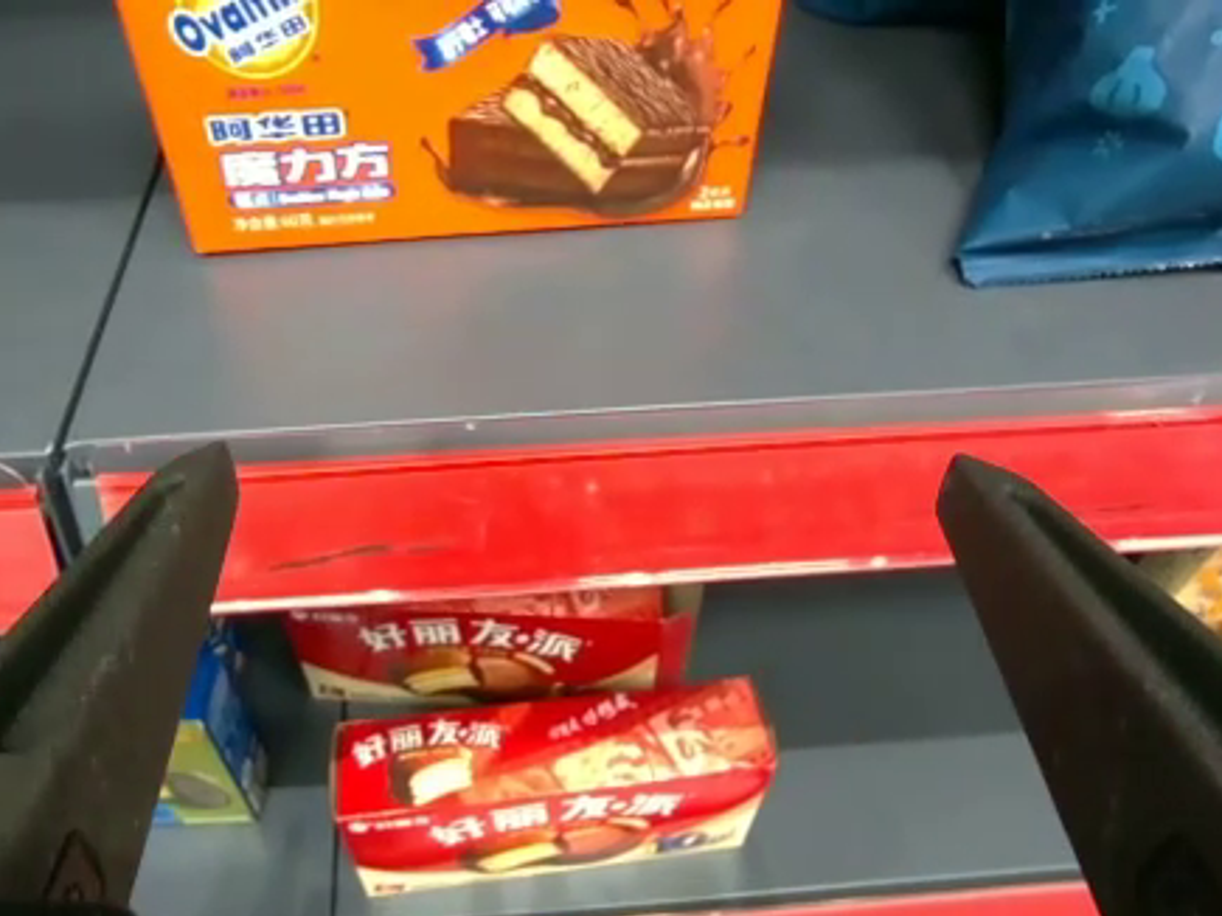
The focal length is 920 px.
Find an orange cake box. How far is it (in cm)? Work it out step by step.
Location: (450, 113)
Opposite edges: (155, 126), (759, 126)
Apparent span = 759 − 155 = 604 px
Real span ≈ 17.9 cm
Depth = focal length × real span ÷ apparent span = 920 × 17.9 ÷ 604 = 27.3 cm
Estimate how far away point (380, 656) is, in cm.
63.1
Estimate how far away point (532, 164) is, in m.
0.282
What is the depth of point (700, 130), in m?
0.281
